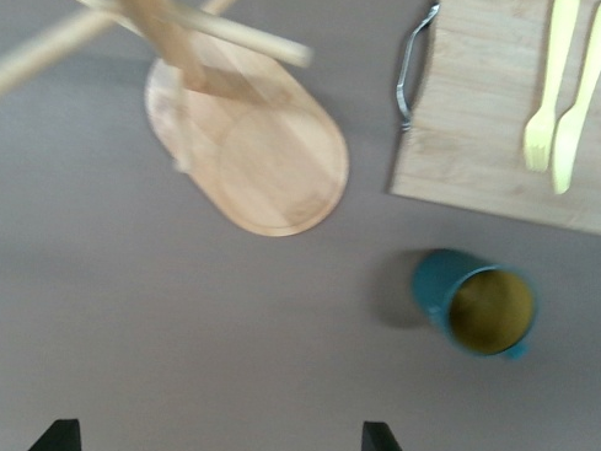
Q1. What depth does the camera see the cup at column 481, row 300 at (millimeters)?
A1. 488 mm

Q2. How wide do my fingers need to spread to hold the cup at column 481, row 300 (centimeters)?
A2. 11.5 cm

